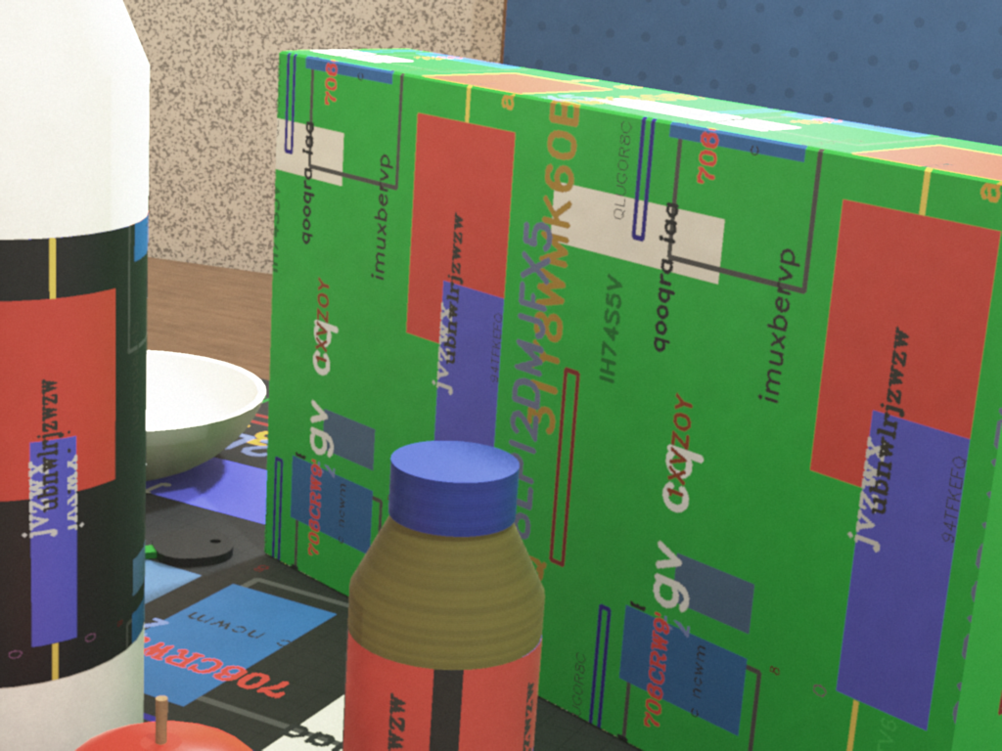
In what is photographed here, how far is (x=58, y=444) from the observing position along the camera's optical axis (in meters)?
0.397

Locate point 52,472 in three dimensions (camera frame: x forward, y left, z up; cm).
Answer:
(39.8, 10.6, -2.3)

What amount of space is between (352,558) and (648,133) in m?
0.195

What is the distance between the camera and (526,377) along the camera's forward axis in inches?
19.36

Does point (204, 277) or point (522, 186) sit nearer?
point (522, 186)

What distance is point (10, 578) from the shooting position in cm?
39.9

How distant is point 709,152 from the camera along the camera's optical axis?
431 mm

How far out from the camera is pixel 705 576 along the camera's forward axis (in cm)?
45.3

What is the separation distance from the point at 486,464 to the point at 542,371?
0.098 metres

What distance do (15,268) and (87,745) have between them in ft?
0.351

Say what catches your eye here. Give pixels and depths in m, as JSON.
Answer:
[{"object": "key", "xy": [190, 548], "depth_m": 0.595}]

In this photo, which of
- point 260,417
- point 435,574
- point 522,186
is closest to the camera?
point 435,574

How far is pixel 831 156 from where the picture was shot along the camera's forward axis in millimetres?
405

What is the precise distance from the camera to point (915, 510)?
402mm

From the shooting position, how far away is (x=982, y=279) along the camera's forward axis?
0.380 metres

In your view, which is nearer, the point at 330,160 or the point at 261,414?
the point at 330,160

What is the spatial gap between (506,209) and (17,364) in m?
0.158

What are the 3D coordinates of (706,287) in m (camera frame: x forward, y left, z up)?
(0.438, -0.053, 0.023)
